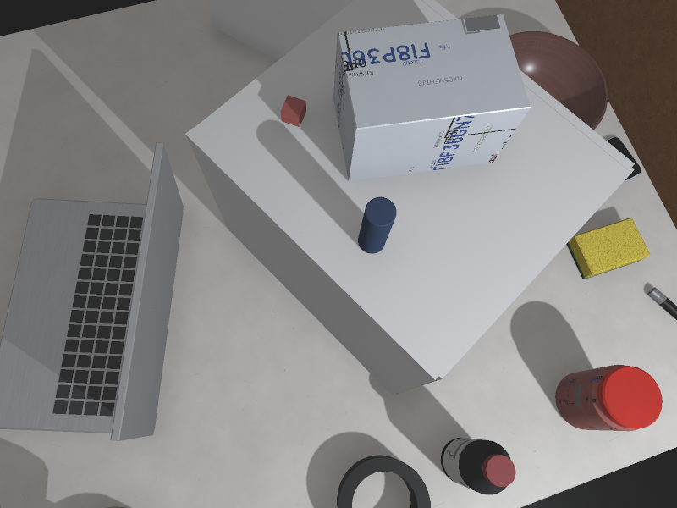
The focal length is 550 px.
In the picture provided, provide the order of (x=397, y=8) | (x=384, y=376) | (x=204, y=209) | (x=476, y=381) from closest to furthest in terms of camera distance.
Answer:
(x=397, y=8) → (x=384, y=376) → (x=476, y=381) → (x=204, y=209)

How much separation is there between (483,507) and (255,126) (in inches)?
20.83

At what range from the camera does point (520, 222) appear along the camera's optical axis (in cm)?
50.5

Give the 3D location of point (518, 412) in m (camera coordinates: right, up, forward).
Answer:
(0.234, -0.206, 0.714)

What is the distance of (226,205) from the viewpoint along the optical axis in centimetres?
63.2

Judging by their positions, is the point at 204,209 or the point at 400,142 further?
the point at 204,209

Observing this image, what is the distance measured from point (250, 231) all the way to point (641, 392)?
47.2 cm

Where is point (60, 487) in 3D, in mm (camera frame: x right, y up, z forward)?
(-337, -282, 666)

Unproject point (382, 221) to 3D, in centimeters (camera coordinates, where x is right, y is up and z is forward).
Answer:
(3.4, 2.5, 42.1)

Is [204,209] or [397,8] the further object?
[204,209]

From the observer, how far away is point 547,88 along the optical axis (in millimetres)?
850

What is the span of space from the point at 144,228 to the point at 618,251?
61.3 centimetres

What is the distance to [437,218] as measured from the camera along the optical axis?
0.502 metres

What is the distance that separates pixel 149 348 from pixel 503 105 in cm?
44.1

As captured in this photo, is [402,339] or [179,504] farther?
[179,504]

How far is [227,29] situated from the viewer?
2.781 ft

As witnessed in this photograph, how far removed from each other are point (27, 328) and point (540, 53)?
82.0 centimetres

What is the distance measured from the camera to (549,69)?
0.842 metres

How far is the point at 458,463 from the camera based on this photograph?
0.609 metres

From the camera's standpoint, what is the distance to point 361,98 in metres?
0.425

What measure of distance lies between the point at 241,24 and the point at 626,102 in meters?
0.708

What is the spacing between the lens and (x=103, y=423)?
2.223ft

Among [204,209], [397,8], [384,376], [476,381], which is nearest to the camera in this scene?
[397,8]
